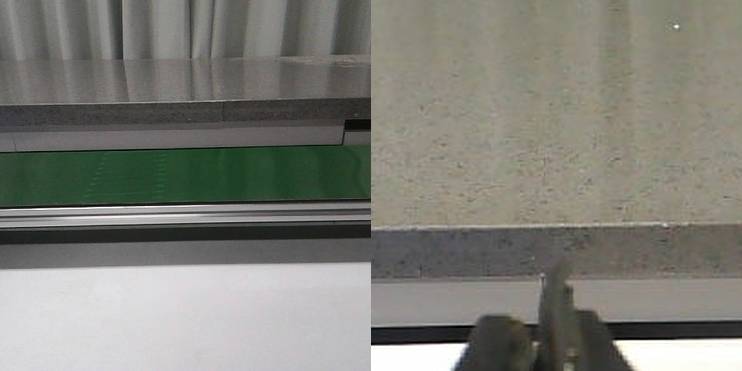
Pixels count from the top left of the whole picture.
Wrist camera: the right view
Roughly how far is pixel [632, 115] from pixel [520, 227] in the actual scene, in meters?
~0.217 m
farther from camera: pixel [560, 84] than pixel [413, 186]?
yep
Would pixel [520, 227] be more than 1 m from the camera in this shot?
nope
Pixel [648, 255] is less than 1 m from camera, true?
yep
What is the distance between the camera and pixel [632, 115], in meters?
~0.768 m
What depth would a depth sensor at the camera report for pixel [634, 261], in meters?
~0.607 m
